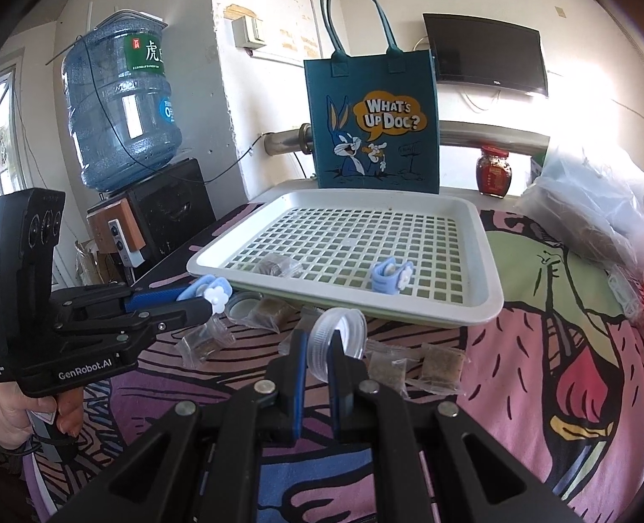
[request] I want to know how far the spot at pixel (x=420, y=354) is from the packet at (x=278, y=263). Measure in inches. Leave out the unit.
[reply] 6
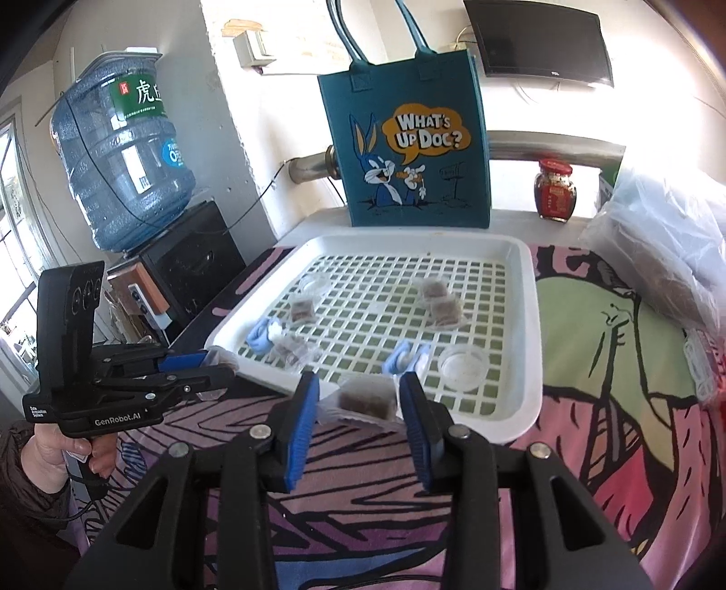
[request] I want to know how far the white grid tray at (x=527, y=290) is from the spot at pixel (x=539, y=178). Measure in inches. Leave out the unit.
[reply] 12
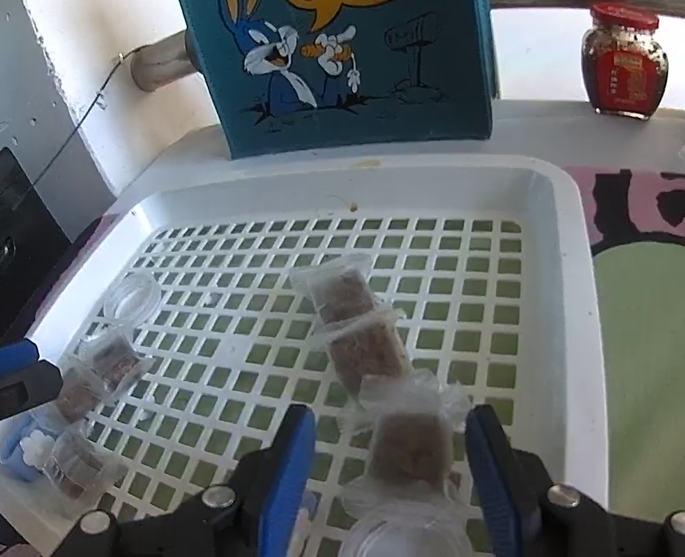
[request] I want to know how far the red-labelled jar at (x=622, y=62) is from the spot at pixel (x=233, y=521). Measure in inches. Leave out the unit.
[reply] 16
